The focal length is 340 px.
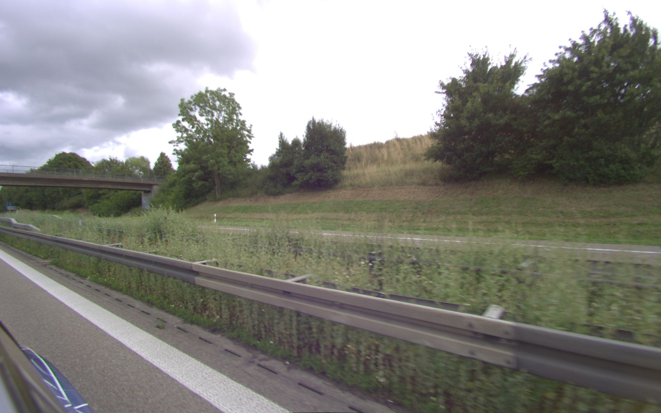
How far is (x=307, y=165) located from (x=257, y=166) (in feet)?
41.5

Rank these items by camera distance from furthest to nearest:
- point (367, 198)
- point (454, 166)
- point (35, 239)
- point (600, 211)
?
point (367, 198), point (454, 166), point (600, 211), point (35, 239)

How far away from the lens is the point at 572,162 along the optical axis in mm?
16565

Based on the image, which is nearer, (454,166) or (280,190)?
(454,166)

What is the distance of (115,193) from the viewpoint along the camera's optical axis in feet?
242

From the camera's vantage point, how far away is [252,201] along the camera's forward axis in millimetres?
35032

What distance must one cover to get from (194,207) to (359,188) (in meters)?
25.7

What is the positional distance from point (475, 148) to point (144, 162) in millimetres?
75286

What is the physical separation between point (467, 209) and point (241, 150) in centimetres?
2801

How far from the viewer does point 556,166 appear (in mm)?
19029

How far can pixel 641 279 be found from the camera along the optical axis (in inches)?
123

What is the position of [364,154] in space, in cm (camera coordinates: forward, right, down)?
(3617, 415, -526)

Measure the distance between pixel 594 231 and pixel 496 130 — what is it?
7.34 metres

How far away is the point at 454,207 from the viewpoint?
1984cm

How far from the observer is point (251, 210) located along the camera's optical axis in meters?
32.8

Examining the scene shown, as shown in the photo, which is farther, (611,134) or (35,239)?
(611,134)

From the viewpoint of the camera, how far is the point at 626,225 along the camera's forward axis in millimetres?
14038

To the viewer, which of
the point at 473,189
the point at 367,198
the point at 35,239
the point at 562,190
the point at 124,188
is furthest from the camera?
the point at 124,188

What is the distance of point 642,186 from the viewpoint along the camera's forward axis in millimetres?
15427

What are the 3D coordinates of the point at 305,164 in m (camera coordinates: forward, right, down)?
(28.17, -1.62, -3.26)

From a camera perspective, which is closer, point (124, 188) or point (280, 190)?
point (280, 190)

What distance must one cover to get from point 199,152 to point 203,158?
8.73 feet

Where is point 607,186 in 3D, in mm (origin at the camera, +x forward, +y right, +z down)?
(16299, 13367, -888)
